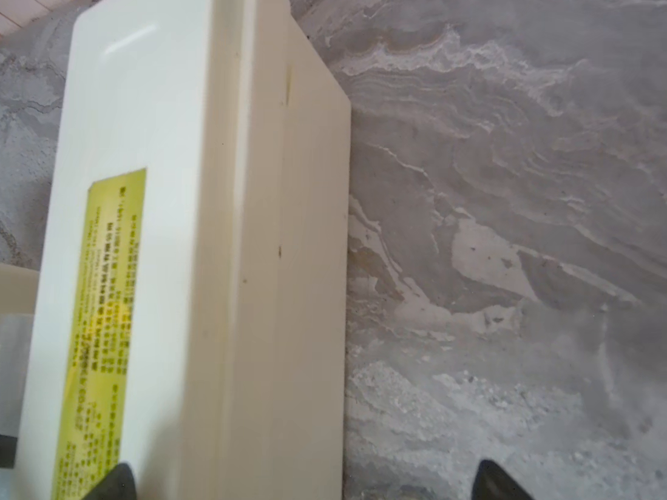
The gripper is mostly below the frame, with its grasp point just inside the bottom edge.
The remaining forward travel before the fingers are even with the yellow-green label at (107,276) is 5 cm.
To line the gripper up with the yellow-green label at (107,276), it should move 6 cm to the left and 3 cm up.
